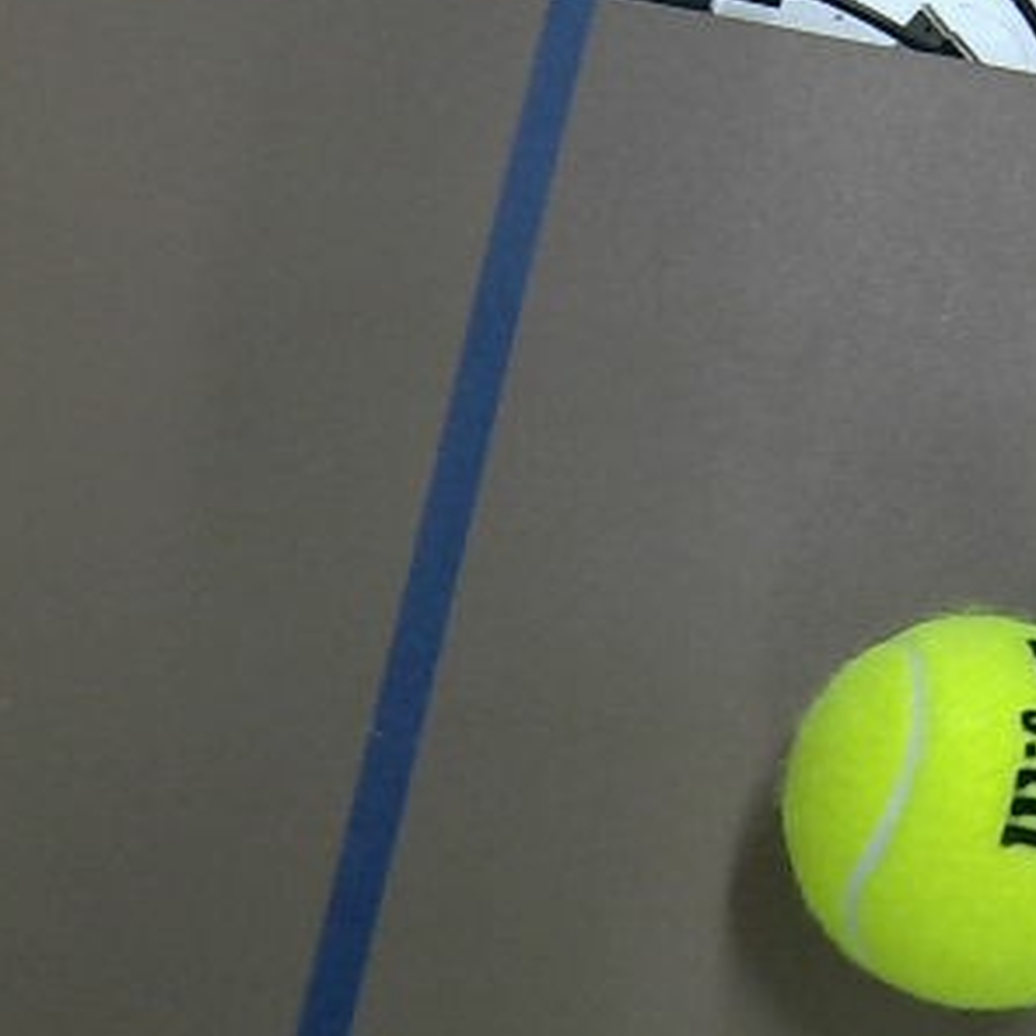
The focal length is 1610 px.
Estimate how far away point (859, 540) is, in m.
0.336
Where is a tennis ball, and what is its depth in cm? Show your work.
Location: (974, 782)
Edge pixels: (978, 617), (978, 1006)
Span in pixels = 1006 − 617 = 389 px
Physical span ≈ 6.6 cm
Depth = focal length × physical span / span in pixels = 1610 × 6.6 / 389 = 27.3 cm
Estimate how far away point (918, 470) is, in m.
0.339
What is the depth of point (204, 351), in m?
0.336
